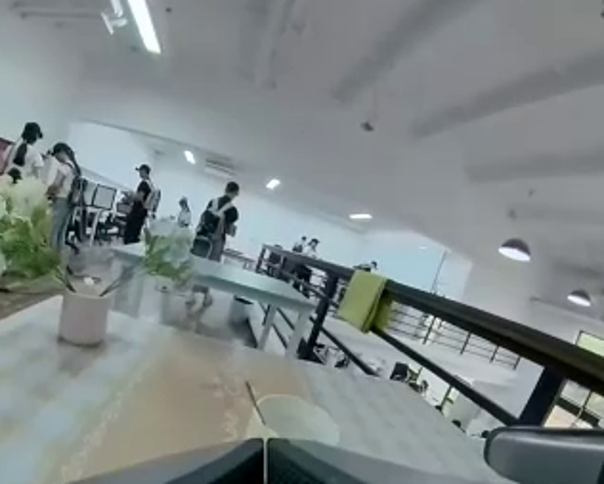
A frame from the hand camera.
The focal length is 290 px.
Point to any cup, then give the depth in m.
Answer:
(295,416), 0.21m
